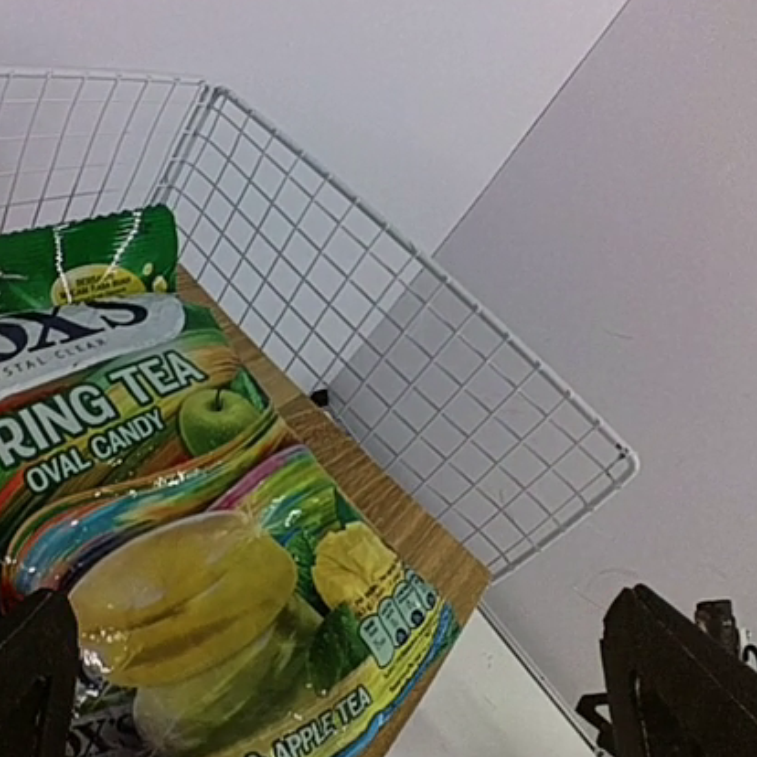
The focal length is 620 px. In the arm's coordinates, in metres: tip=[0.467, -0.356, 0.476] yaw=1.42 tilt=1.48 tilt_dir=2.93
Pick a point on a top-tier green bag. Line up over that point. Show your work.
Top-tier green bag: pixel (86, 470)
Where the gripper would land: (247, 698)
Error right in the picture ≈ -0.046 m
Error up in the picture ≈ 0.037 m
Picture right, in the arm's axes = (cos(yaw), sin(yaw)) = (cos(1.42), sin(1.42)) = (0.150, 0.989)
Picture up, in the arm's axes = (-sin(yaw), cos(yaw)) = (-0.989, 0.150)
Move = error right × picture right + error up × picture up = -0.046 × (0.150, 0.989) + 0.037 × (-0.989, 0.150) = (-0.043, -0.040) m
Target = tip + move = (0.467, -0.356) + (-0.043, -0.040) = (0.424, -0.396) m
Length of the move = √((-0.043)² + (-0.040)²) = 0.059 m
Lined up before moving (within 0.02 m)? 0.059 ≥ 0.02, so no
